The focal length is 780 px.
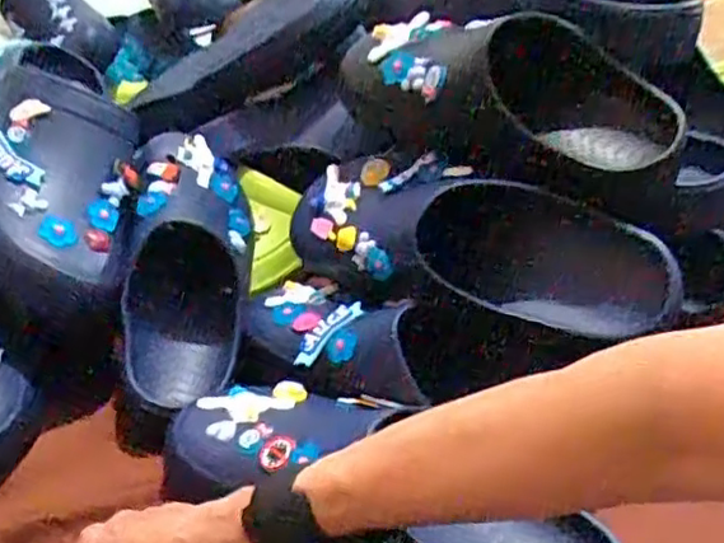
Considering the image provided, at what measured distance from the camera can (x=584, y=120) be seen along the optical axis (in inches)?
23.74

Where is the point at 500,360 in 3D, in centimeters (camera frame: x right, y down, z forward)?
(9.6, 6.2, 53.6)

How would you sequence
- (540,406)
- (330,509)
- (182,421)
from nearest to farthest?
(540,406) → (330,509) → (182,421)

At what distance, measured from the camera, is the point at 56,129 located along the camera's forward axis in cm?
60.7

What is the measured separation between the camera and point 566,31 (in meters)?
0.558

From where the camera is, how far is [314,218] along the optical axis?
0.635 metres

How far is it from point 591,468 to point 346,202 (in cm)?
35.8

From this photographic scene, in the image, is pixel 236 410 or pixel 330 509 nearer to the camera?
pixel 330 509

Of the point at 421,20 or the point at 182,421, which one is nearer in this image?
the point at 182,421

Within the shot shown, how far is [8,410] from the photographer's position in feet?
1.827

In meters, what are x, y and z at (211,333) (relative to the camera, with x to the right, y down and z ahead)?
(-0.118, 0.050, 0.605)

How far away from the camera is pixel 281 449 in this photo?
473 mm

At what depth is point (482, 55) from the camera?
0.570 metres

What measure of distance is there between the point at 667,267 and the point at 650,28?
0.574ft

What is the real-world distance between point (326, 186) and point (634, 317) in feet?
0.847

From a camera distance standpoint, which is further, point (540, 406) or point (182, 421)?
point (182, 421)

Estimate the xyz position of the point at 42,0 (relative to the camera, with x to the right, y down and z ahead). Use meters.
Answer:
(-0.411, -0.345, 1.026)

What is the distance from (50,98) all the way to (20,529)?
332 mm

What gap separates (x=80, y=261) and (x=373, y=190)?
22.8cm

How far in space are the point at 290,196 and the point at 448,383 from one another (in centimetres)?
27.3

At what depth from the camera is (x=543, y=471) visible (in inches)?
12.68

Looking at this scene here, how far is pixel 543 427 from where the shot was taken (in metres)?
0.318

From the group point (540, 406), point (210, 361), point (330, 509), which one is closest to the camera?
point (540, 406)
